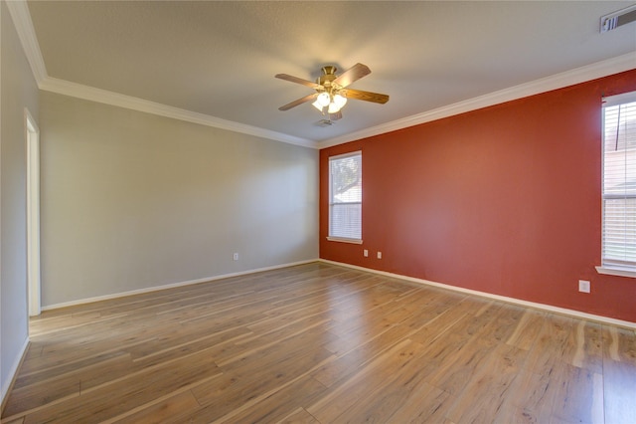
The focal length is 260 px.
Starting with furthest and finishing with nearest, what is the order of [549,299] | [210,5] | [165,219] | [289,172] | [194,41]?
[289,172]
[165,219]
[549,299]
[194,41]
[210,5]

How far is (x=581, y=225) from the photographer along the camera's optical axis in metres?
2.81

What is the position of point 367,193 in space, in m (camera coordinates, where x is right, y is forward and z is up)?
(0.92, 4.94, 0.34)

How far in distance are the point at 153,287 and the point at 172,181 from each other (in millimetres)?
1519

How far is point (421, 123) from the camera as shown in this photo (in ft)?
13.5

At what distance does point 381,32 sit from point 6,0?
2.63m

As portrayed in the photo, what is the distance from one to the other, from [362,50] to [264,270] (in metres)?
3.84

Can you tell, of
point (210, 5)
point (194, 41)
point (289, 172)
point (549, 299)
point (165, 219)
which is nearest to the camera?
point (210, 5)

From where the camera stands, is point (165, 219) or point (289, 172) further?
point (289, 172)

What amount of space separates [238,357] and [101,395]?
84 cm

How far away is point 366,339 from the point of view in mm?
2350

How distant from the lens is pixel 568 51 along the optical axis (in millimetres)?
2445

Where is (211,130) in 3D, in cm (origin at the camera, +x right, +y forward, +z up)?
(-172, 426, 130)

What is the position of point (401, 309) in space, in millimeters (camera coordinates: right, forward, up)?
(977, 3076, -1127)

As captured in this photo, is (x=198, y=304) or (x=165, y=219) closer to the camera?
(x=198, y=304)

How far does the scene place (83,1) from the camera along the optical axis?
1872mm

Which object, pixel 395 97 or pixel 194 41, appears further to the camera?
pixel 395 97

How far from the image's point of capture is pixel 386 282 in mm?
4234

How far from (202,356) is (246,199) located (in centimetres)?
297

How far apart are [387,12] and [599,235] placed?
119 inches

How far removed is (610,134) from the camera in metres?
2.69

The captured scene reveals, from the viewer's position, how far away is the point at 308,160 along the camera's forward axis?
5.66 meters

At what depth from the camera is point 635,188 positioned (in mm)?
2555
